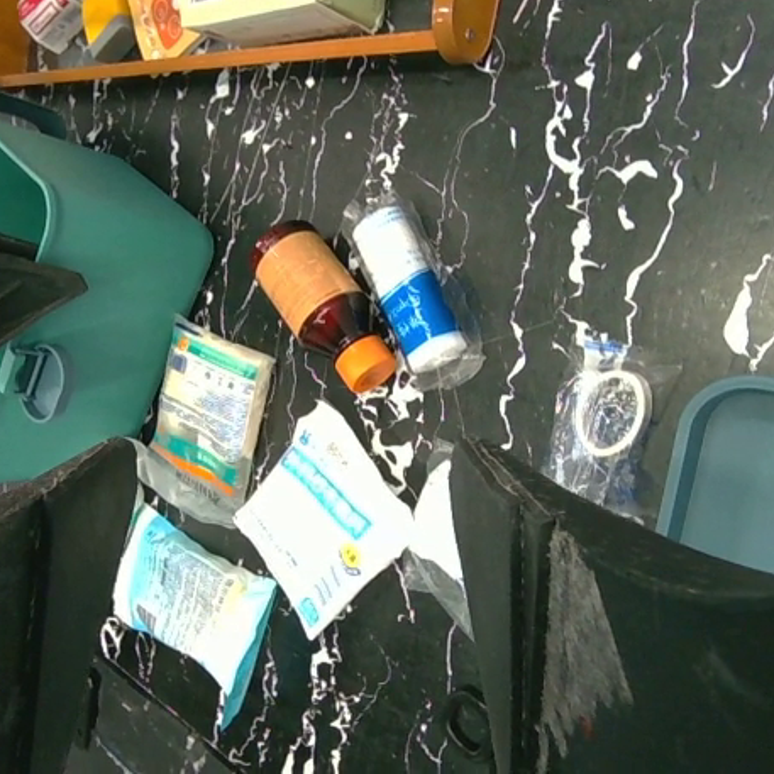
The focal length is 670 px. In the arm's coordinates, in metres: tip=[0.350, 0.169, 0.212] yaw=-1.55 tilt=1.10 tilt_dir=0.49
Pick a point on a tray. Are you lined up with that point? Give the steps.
Tray: pixel (769, 469)
Spot straight below the gripper: (578, 426)
Offset right in the picture ≈ 0.070 m
Offset up in the picture ≈ -0.014 m
Picture right, in the arm's axes = (cos(yaw), sin(yaw)) = (cos(-1.55), sin(-1.55)) = (0.021, -1.000)
Picture up, in the arm's axes = (-sin(yaw), cos(yaw)) = (1.000, 0.021)
Move = offset right × picture right + offset up × picture up = 0.070 × (0.021, -1.000) + (-0.014) × (1.000, 0.021) = (-0.013, -0.070) m
Goal = tip + move = (0.350, 0.169) + (-0.013, -0.070) = (0.337, 0.099) m
Distance to move = √((-0.013)² + (-0.070)²) = 0.071 m
Lined up (within 0.02 m)? 0.071 ≥ 0.02, so no
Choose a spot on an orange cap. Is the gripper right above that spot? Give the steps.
Orange cap: pixel (366, 363)
Spot straight below the gripper: (578, 426)
Offset right in the picture ≈ -0.096 m
Offset up in the picture ≈ 0.030 m
Picture right, in the arm's axes = (cos(yaw), sin(yaw)) = (cos(-1.55), sin(-1.55)) = (0.021, -1.000)
Picture up, in the arm's axes = (-sin(yaw), cos(yaw)) = (1.000, 0.021)
Move = offset right × picture right + offset up × picture up = -0.096 × (0.021, -1.000) + 0.030 × (1.000, 0.021) = (0.028, 0.097) m
Goal = tip + move = (0.350, 0.169) + (0.028, 0.097) = (0.378, 0.266) m
Distance to move = √(0.028² + 0.097²) = 0.101 m
Lined up (within 0.02 m)? 0.101 ≥ 0.02, so no
